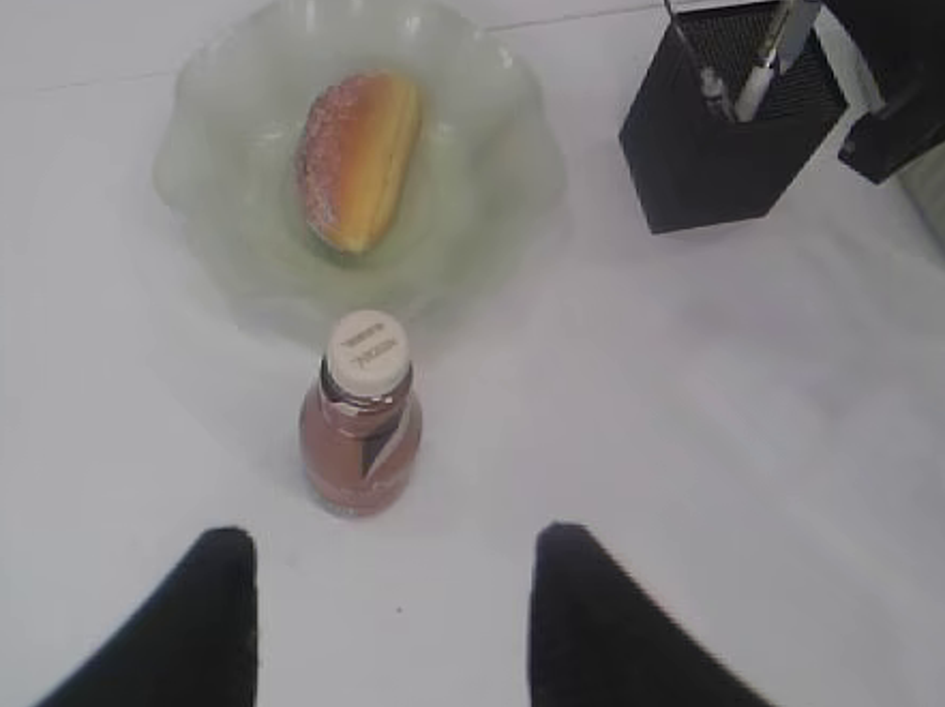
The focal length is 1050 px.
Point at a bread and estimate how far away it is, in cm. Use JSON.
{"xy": [363, 123], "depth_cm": 56.6}
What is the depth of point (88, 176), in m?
0.616
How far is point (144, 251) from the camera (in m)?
0.597
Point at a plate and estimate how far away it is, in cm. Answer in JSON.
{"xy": [487, 168], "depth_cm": 60.8}
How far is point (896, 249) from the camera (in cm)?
61.6
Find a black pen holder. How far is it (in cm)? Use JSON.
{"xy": [706, 168], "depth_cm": 55.0}
